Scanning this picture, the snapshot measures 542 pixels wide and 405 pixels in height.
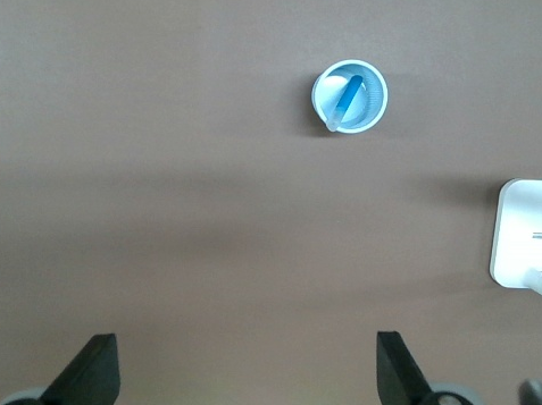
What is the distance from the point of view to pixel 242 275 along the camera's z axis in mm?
692

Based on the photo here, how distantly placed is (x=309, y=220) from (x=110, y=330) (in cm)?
36.4

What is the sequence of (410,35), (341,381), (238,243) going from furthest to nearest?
(341,381) → (238,243) → (410,35)

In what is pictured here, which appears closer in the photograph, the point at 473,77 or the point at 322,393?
the point at 473,77

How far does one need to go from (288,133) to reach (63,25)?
1.166 feet

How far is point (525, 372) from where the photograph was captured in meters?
0.724

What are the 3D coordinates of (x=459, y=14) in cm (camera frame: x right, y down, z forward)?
(26.7, -26.7, 60.3)

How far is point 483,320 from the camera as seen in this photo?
0.705 metres

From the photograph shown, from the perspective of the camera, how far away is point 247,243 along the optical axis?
2.233 ft

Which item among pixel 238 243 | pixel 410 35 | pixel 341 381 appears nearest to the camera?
pixel 410 35

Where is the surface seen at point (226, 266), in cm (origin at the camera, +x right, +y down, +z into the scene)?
(-6.8, 9.8, 68.9)

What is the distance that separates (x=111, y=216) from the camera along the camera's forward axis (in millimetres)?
673

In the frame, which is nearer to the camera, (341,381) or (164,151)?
(164,151)

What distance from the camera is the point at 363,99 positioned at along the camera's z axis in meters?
0.612

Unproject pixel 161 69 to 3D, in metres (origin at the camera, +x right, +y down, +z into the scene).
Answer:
(-0.157, -0.191, 0.625)

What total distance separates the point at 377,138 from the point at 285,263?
23.6 cm

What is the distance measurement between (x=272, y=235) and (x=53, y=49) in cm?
41.7

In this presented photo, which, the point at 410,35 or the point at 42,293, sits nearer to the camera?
the point at 410,35

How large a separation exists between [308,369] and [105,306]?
1.118 feet

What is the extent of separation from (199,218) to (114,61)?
0.259 metres

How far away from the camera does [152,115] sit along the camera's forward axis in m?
0.639

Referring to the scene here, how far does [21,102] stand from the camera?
0.636 meters

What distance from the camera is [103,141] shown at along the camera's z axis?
0.648 metres
